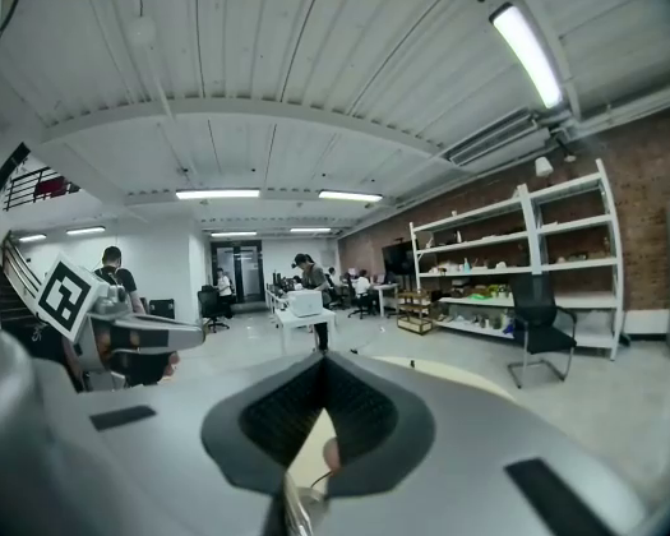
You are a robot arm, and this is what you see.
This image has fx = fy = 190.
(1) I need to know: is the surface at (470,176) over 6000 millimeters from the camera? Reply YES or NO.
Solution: NO
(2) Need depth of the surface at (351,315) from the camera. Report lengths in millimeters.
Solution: about 4855 millimeters
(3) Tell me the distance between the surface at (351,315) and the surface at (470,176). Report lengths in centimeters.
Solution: about 396.5 centimeters
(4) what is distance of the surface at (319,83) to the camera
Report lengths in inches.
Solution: about 50.9 inches
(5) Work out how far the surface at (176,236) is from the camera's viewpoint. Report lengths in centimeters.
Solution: about 349.1 centimeters
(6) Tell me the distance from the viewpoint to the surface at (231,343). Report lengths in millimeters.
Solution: about 3250 millimeters
